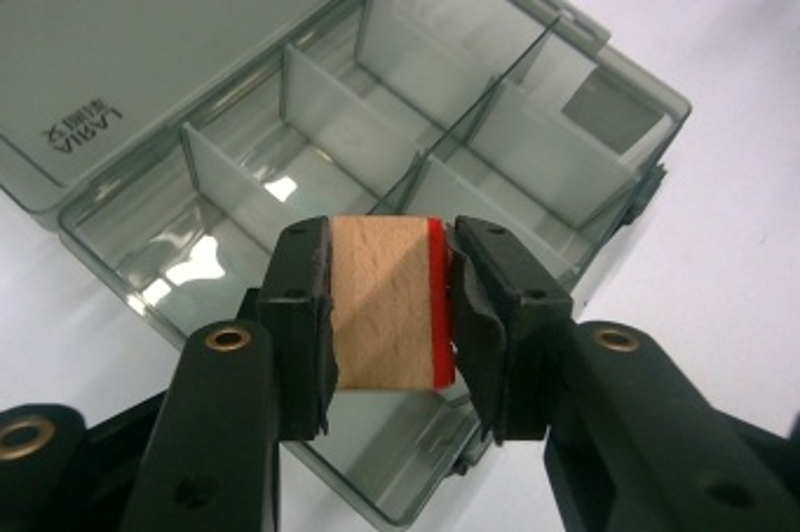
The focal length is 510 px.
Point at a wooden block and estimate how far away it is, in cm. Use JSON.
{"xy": [388, 249], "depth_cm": 10.0}
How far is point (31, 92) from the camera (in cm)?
19.1
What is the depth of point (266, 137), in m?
0.21
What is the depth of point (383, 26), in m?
0.21
